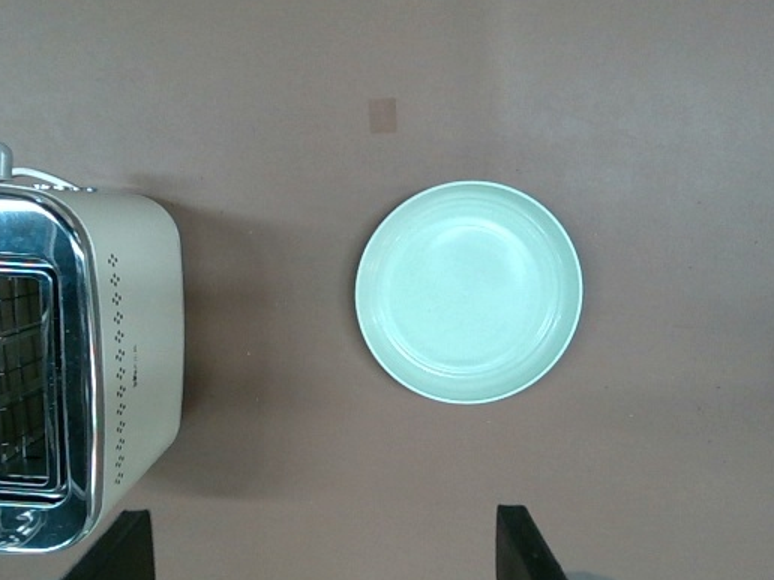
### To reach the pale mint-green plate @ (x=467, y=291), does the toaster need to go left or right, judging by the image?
Right.

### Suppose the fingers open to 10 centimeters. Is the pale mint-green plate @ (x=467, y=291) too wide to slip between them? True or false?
True.

